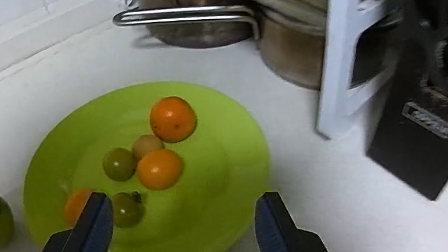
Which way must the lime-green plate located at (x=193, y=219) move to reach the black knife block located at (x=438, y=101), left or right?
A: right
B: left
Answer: A
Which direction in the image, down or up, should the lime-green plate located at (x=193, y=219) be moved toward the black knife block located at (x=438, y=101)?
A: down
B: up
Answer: B
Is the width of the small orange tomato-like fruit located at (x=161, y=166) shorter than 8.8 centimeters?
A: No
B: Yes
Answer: B
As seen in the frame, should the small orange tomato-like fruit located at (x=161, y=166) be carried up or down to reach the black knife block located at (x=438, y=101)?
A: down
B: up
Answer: B
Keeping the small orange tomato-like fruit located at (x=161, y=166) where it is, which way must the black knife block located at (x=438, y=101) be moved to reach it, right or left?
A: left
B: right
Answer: A
